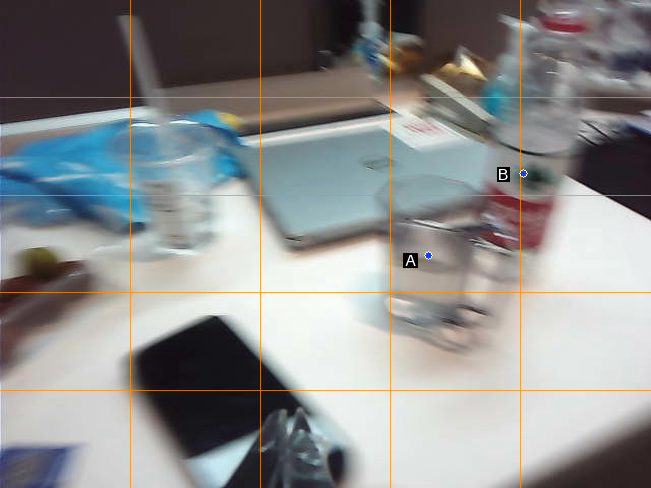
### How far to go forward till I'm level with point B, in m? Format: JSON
{"answer_m": 0.285}

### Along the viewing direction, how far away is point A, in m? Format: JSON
{"answer_m": 0.329}

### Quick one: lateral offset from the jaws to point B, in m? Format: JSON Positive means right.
{"right_m": 0.157}

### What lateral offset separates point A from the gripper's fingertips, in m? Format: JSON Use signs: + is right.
{"right_m": 0.074}

